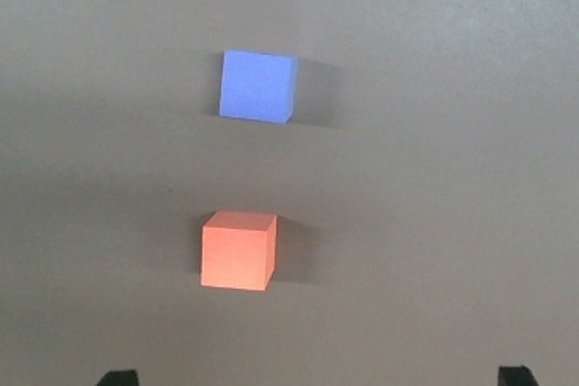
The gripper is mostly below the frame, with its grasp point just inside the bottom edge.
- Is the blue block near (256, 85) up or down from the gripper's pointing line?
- up
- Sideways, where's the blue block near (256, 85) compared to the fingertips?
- 7.8cm to the left
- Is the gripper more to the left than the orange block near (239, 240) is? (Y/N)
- N
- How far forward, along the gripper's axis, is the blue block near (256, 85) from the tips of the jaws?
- 39.0cm
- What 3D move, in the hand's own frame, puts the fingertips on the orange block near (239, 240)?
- 9.9cm to the left, then 6.6cm down, then 40.6cm forward
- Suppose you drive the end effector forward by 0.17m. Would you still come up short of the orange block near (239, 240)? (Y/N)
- Y
